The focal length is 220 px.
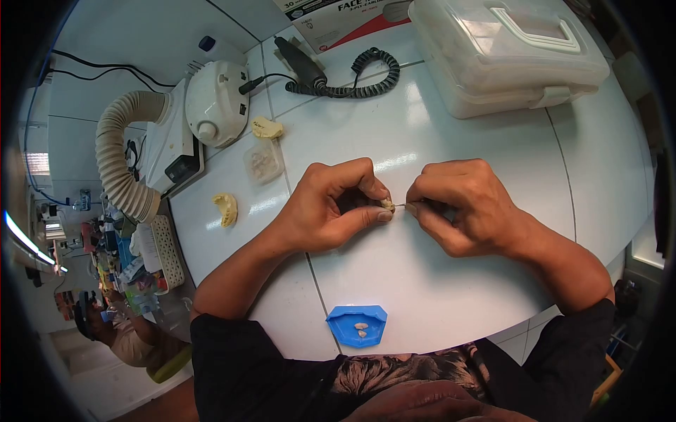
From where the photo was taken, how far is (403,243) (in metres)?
0.252

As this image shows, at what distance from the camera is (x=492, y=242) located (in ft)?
0.525

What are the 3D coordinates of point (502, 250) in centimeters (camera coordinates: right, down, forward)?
(15.6, 4.4, 16.3)

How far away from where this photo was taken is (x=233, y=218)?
31.7 centimetres

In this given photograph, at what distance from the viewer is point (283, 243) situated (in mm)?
224

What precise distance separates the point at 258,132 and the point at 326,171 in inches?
6.37

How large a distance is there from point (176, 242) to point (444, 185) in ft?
1.804

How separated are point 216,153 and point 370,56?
1.004ft

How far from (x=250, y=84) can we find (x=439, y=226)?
0.331m

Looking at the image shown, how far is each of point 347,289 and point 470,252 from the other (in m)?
0.167

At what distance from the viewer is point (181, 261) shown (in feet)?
1.334

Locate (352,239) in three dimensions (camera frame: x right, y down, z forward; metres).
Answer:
(0.015, 0.044, 0.269)

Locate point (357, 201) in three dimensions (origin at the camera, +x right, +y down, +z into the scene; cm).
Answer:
(1.9, -0.4, 25.1)

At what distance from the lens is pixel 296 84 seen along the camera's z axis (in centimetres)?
27.8

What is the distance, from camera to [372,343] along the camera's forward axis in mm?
253

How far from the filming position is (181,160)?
0.969 ft

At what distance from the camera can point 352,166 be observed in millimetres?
195
